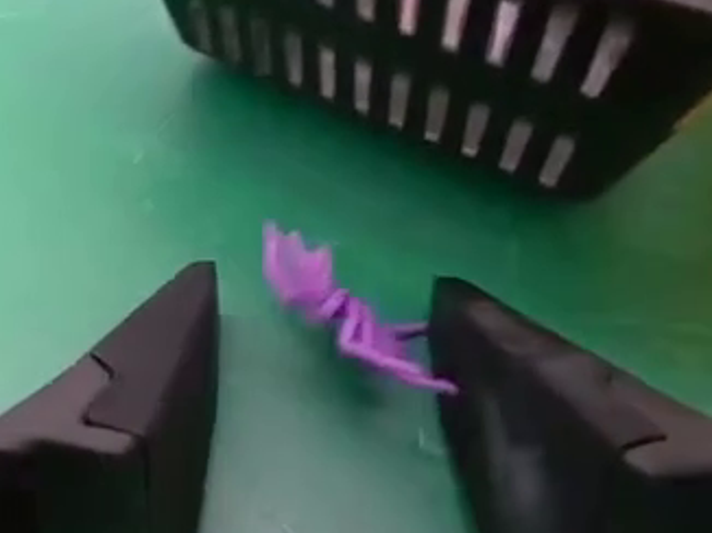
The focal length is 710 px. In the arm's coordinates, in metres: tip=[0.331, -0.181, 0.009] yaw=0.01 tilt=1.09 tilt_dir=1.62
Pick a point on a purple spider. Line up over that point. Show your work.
Purple spider: at (333, 315)
Where the gripper would land: (336, 310)
Gap right in the image ~ -0.001 m
Gap up in the image ~ -0.001 m
Image right, in the arm's axes = (cos(yaw), sin(yaw)) = (cos(0.01), sin(0.01)) = (1.000, 0.010)
Image up, in the arm's axes = (-sin(yaw), cos(yaw)) = (-0.010, 1.000)
Move = gap right * image right + gap up * image up = -0.001 * (1.000, 0.010) + (-0.001) * (-0.010, 1.000) = (-0.001, -0.001) m
New position = tip + move = (0.331, -0.181) + (-0.001, -0.001) = (0.330, -0.182) m
Length of the move = sqrt((-0.001)**2 + (-0.001)**2) = 0.001 m
Lined up to begin with (within 0.02 m)? 0.001 < 0.02, so yes
